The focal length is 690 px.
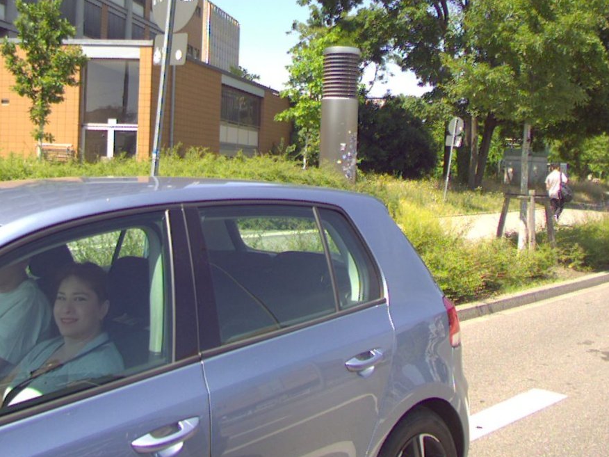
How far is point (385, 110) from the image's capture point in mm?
41950

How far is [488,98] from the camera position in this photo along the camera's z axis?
11.3 metres

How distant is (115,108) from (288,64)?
7237 mm

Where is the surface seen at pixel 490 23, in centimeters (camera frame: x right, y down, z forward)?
(277, -300, 1088)

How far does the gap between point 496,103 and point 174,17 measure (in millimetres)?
7670

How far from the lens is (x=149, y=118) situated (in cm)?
2161

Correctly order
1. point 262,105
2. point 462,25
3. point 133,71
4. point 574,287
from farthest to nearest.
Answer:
1. point 262,105
2. point 133,71
3. point 462,25
4. point 574,287

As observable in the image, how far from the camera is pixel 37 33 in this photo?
53.3 feet

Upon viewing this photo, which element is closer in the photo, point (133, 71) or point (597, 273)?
point (597, 273)

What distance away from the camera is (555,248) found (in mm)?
10481

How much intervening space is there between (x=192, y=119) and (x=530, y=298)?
17.9 meters

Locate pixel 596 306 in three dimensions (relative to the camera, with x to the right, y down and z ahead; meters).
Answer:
(3.34, 0.85, 8.85)

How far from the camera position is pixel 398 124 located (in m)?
42.7

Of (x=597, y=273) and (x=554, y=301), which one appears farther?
(x=597, y=273)

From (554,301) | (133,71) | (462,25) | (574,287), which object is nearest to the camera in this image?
(554,301)

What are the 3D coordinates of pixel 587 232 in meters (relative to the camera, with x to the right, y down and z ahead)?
(4.80, 0.03, 13.00)

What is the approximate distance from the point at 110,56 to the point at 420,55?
1727 centimetres

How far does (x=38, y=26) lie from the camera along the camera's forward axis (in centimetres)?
1573

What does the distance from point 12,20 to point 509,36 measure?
35.7 feet

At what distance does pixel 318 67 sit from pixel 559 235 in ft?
34.3

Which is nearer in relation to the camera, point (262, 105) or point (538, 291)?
point (538, 291)

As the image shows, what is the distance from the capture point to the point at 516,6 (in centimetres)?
1109

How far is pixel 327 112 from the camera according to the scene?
17691 mm
